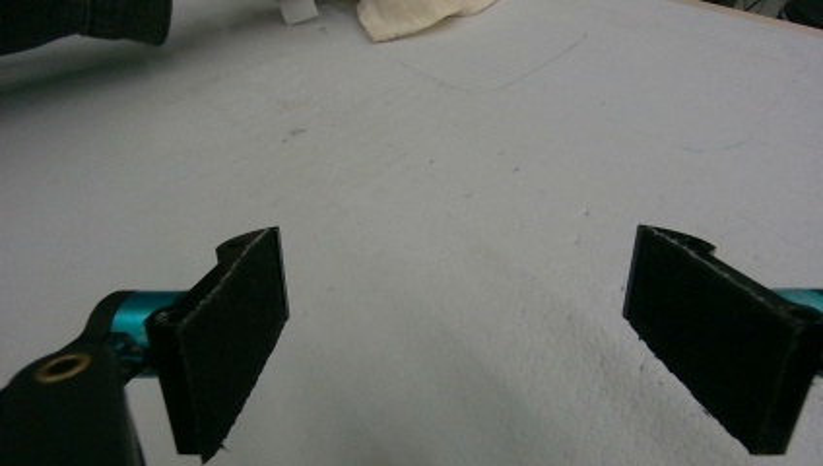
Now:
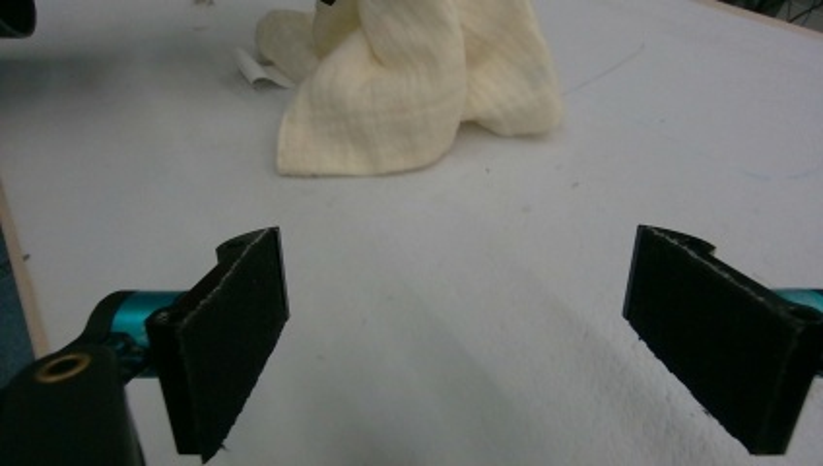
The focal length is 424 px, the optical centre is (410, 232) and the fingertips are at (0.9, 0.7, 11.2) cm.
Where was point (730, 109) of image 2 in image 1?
[669, 89]
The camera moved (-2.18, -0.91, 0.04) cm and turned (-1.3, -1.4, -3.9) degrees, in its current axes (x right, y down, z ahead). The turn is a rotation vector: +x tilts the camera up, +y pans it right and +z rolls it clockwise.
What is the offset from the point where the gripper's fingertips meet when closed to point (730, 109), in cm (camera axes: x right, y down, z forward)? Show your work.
In image 1: (669, 89)
Lens distortion: small
With the camera's turn undone = (669, 89) rotated by (1.3, 1.4, 3.9) degrees = (695, 95)
Shift in x = 695 - 730 = -35 px
Pixels from centre = 695 - 410 = 285 px
Depth = (focal length * move right - pixels from centre * move ahead) / shift = (424 * (-2.18) - 285 * 0.04) / (-35) = (-924.32 - 11.4) / (-35) = -935.72 / (-35) = 26.7 cm
Right of the camera: about 20.4 cm
Down from the camera: about -7.8 cm
Offset = (right, down, depth) - fingertips = (20.4, -7.8, 26.7) - (0.9, 0.7, 11.2) = (19.5, -8.5, 15.5) cm
Would closing now pinch that exact spot? no
